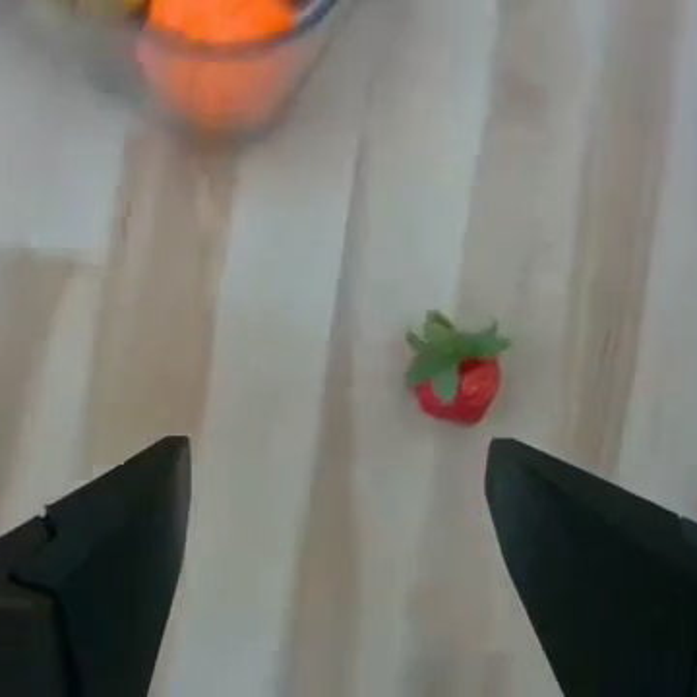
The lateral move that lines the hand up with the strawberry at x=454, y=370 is 4.7 centimetres right.
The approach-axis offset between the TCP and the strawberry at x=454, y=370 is 10.3 centimetres.
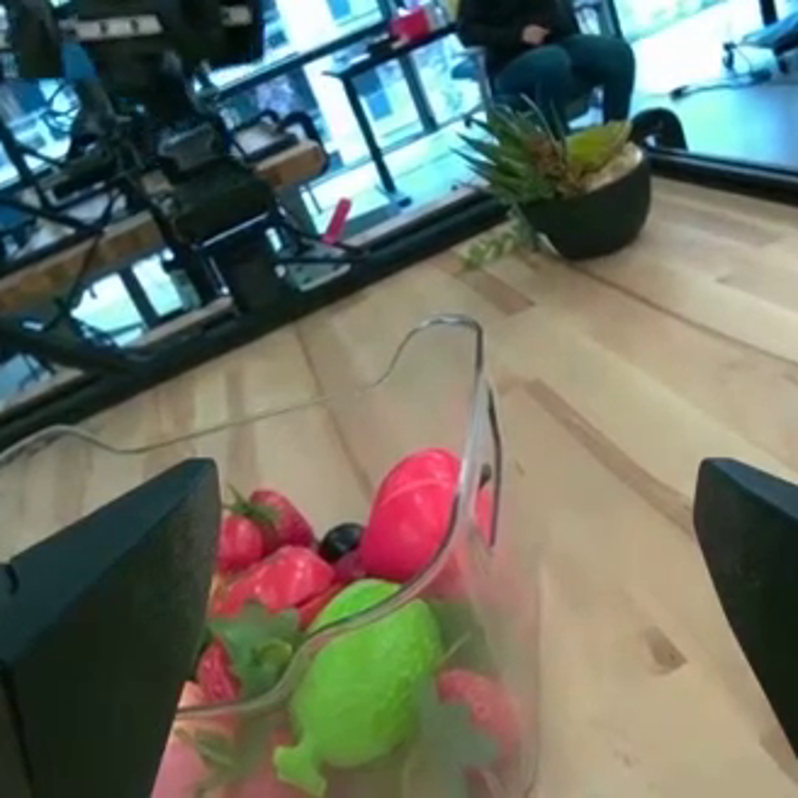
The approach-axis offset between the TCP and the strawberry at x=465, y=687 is 9.3 centimetres.
